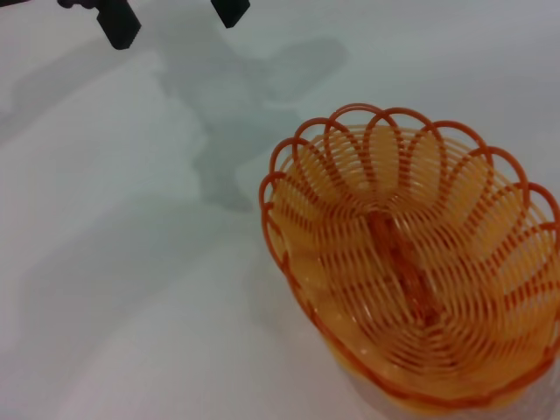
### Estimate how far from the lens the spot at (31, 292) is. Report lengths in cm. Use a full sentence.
In this image, the depth of the spot at (31, 292) is roughly 31.4cm.

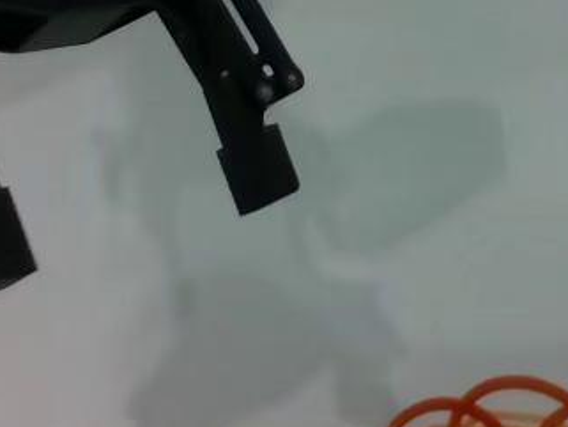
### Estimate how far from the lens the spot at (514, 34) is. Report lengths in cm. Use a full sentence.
In this image, the depth of the spot at (514, 34) is roughly 51.3cm.

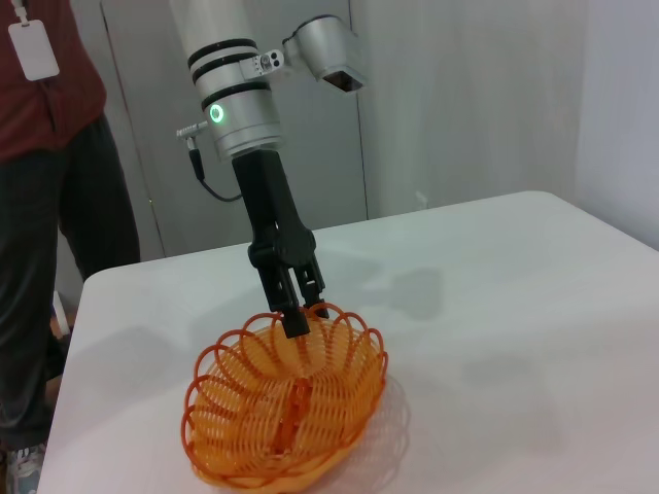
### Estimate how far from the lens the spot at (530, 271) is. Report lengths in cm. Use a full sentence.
In this image, the depth of the spot at (530, 271) is roughly 66.5cm.

